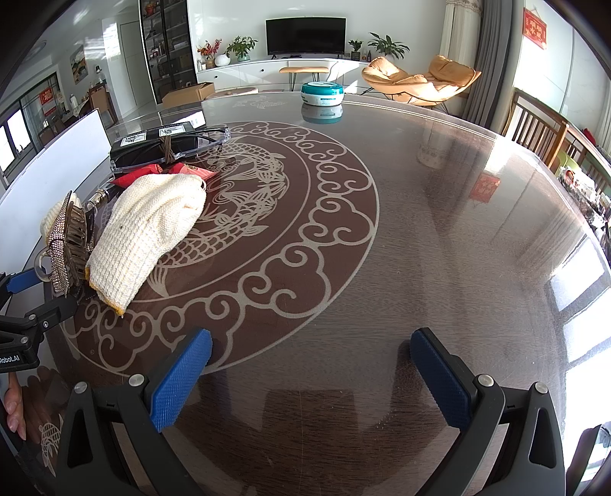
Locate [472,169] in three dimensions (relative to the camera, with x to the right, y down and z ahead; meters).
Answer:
(0.208, -0.119, 0.231)

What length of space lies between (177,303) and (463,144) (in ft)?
1.367

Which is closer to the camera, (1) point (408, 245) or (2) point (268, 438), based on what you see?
(2) point (268, 438)

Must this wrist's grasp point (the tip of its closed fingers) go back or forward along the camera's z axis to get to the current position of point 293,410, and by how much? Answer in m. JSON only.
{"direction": "back", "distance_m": 0.034}

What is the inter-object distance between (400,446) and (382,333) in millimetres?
64

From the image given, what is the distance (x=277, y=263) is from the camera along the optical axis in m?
0.145

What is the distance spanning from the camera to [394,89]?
1.216m

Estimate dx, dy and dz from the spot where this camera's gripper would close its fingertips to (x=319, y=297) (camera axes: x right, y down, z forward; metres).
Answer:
(0.004, -0.016, 0.002)

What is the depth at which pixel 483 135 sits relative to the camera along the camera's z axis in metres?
0.329

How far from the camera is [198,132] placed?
0.213 metres

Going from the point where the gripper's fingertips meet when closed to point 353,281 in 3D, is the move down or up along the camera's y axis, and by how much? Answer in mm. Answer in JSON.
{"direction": "up", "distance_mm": 25}

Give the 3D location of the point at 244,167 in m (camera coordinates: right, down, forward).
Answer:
(-0.065, -0.094, 0.213)

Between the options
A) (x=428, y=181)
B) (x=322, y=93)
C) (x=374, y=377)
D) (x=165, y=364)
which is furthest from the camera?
(x=322, y=93)

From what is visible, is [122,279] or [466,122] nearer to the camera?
[122,279]

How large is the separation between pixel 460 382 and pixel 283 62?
278.8cm

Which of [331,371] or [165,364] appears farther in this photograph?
[331,371]

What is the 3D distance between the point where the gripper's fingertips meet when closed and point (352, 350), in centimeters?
2.8

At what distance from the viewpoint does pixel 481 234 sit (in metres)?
0.163

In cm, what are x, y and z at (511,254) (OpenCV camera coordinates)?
(17.8, -0.7, 15.1)

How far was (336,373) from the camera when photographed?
10.6 centimetres

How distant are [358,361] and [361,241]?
0.079 metres

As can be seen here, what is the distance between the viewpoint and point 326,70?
5.837 ft

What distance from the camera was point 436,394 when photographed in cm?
7.6

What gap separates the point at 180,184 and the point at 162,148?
10.1 centimetres

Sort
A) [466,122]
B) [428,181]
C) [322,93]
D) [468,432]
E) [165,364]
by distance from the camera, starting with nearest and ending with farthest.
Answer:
[468,432] < [165,364] < [428,181] < [322,93] < [466,122]

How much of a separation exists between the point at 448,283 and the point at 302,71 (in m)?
2.522

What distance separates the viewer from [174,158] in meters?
0.192
